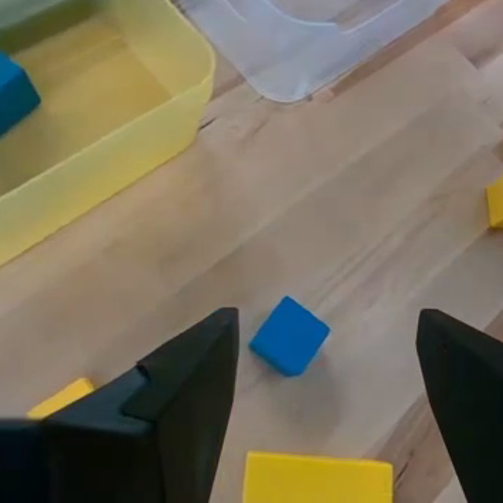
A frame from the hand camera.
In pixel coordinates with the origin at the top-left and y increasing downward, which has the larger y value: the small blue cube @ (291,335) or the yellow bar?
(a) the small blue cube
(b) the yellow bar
(b)

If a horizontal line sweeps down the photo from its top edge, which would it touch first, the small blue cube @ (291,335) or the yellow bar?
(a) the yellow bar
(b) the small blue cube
(b)

